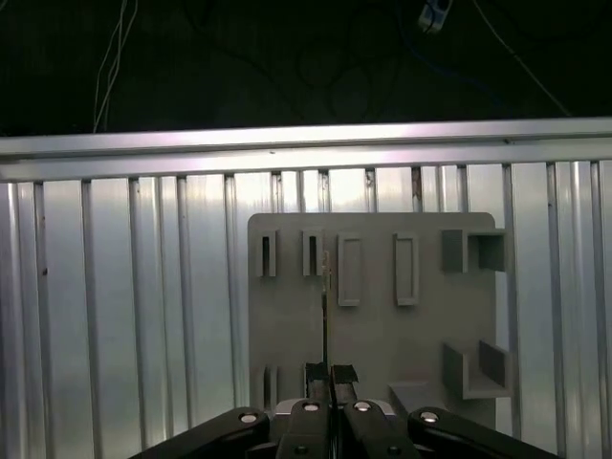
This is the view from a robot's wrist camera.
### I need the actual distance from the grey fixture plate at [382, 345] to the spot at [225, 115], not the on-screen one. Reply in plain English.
Just about 38.8 inches.

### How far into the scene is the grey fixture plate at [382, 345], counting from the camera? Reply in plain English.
About 12.4 inches.

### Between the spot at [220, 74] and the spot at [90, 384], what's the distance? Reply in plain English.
Best guess: 40.6 inches.

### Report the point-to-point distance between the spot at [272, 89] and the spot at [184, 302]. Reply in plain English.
37.9 inches

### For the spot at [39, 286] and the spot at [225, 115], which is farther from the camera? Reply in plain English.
The spot at [225, 115] is deeper.

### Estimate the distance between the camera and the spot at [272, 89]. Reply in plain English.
Somewhere near 44.9 inches.

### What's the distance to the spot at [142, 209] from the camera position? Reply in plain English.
Somewhere near 12.4 inches.

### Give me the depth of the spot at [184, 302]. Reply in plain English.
Somewhere near 12.5 inches.

